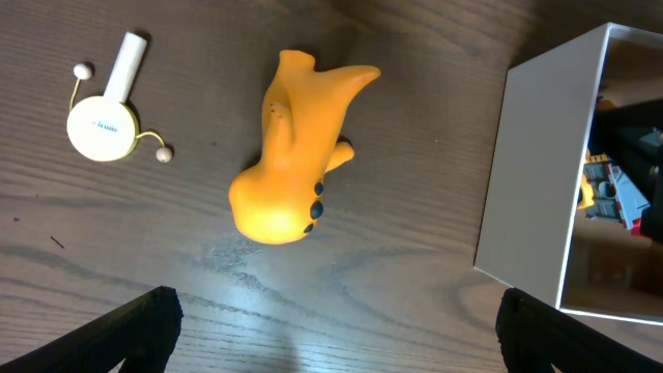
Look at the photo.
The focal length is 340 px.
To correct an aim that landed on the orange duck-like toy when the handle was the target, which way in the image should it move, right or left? left
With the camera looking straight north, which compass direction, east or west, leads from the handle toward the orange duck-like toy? east
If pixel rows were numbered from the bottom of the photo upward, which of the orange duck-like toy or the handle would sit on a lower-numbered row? the orange duck-like toy
